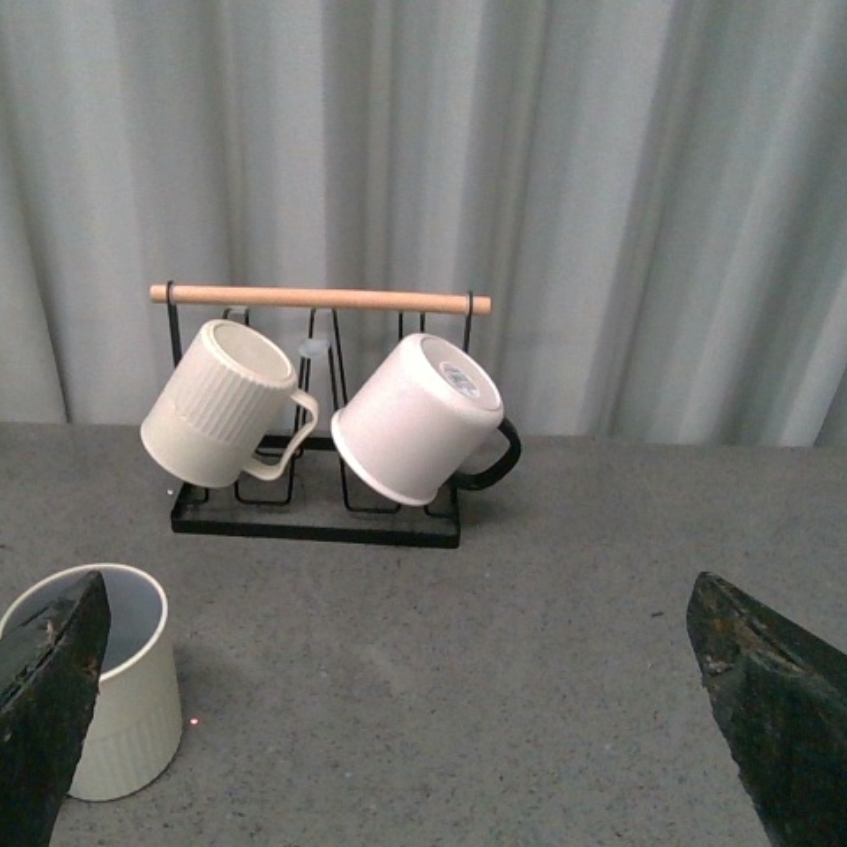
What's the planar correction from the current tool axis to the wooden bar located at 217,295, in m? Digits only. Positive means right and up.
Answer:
(-0.091, -0.104)
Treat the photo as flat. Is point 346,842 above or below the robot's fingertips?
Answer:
Below
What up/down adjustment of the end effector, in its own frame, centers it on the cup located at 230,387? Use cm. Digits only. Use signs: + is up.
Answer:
-13.7
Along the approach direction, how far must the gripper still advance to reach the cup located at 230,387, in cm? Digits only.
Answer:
34.0
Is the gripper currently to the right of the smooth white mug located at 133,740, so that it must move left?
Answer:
Yes
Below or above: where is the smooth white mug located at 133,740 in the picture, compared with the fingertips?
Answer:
Below
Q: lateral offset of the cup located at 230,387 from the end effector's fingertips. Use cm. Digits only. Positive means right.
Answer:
-7.3
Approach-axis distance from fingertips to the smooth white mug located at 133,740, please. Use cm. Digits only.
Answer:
14.5
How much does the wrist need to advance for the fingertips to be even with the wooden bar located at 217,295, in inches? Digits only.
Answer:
16.7
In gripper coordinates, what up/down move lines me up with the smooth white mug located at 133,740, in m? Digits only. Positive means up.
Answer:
-0.233
